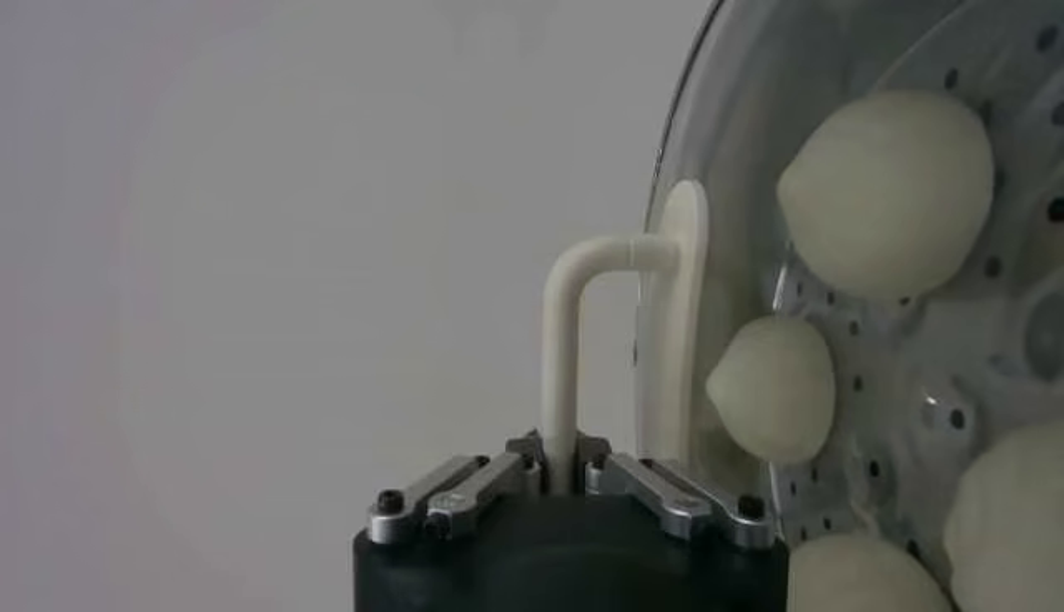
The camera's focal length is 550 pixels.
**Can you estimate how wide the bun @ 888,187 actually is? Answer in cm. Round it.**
roughly 6 cm

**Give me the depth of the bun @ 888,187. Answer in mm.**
roughly 173 mm

